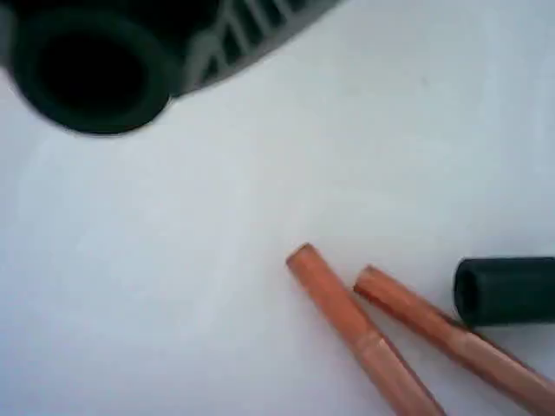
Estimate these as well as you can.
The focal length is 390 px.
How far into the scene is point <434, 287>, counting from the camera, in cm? approx. 24.2 cm
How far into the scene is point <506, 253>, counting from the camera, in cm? approx. 23.7 cm
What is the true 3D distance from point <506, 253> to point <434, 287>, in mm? approx. 47 mm
